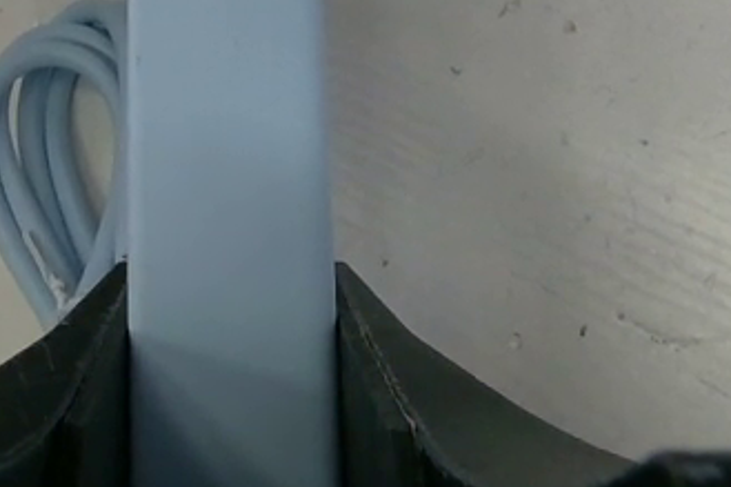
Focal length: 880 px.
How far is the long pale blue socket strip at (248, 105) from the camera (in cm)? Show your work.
Physical size ≈ 2.6 cm
Edges: (127, 109), (325, 104)
Size in the image = √((325 − 127)² + (109 − 104)²) = 198 px
Distance from the camera = focal length × physical size ÷ size in the image = 880 × 2.6 ÷ 198 = 11.6 cm
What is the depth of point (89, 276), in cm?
23.1
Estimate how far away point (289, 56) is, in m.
0.116
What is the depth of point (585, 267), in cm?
18.5
